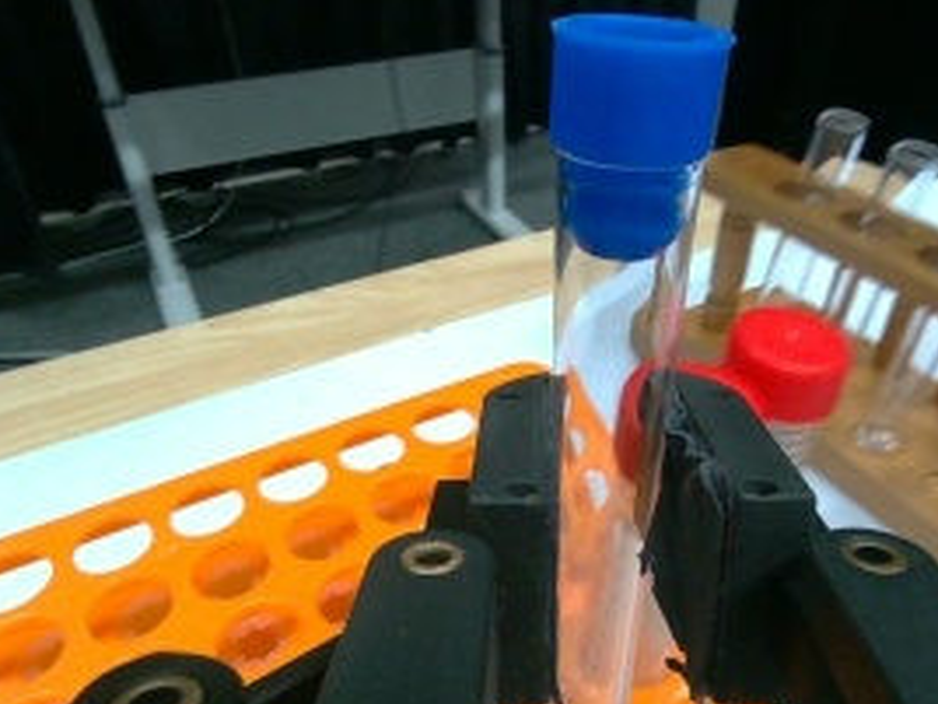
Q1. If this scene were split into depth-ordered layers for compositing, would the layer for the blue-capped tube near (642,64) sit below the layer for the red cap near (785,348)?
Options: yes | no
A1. no

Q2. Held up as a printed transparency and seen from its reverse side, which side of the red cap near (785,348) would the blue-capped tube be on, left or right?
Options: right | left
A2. right

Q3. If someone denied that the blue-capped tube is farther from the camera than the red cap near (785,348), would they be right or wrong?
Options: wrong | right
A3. right

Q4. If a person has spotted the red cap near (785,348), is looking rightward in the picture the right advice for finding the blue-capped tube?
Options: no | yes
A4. no

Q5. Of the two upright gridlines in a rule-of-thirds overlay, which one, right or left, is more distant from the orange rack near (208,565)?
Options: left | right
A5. right

